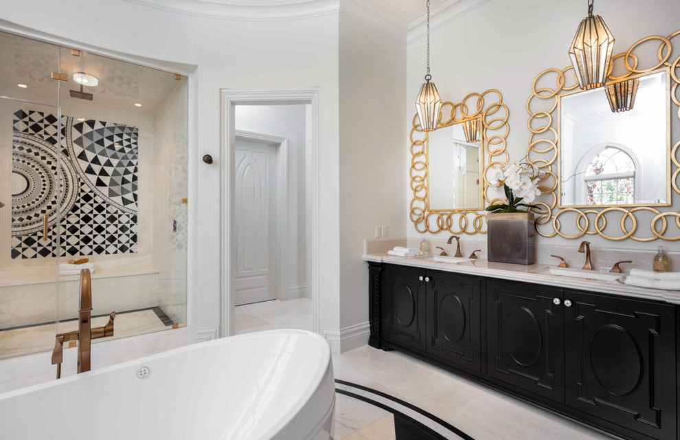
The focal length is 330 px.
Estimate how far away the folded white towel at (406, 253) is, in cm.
283.9
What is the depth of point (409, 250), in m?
2.830
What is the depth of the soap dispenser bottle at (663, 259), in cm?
180.4
